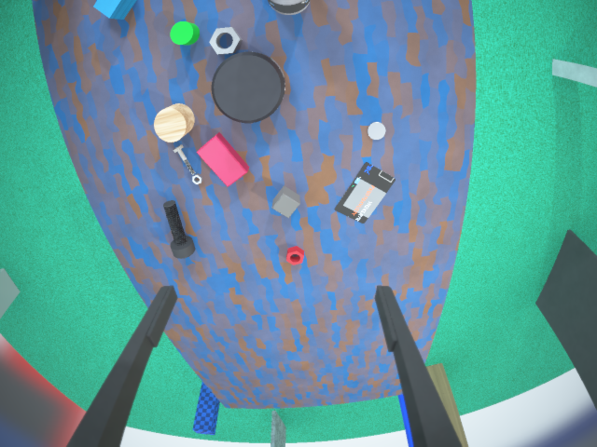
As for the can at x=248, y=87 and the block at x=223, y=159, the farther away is the block.
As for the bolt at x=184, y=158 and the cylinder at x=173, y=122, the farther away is the bolt.
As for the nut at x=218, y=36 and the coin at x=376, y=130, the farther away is the coin.
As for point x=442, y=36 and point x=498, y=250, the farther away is point x=498, y=250.
